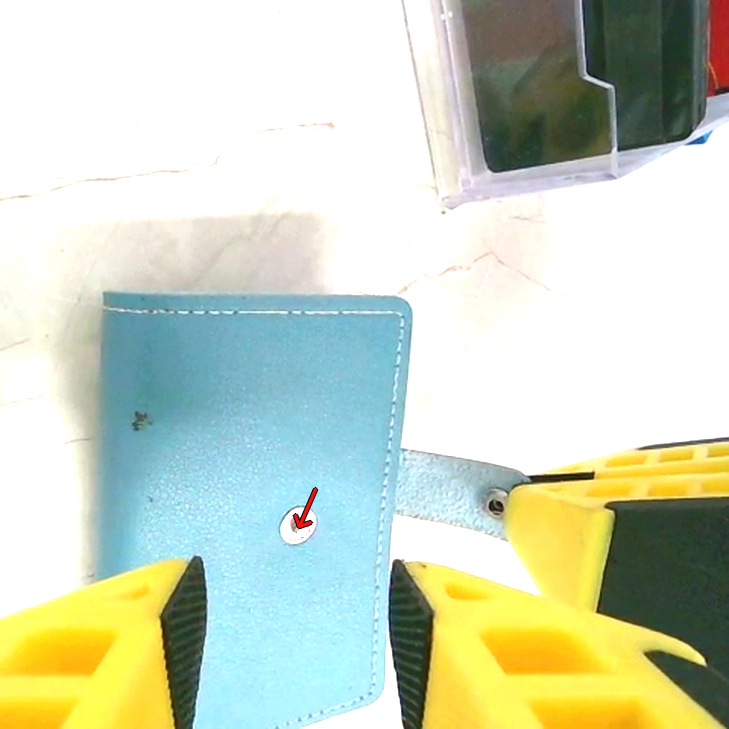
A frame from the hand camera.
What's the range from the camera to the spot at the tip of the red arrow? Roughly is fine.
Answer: 5 inches
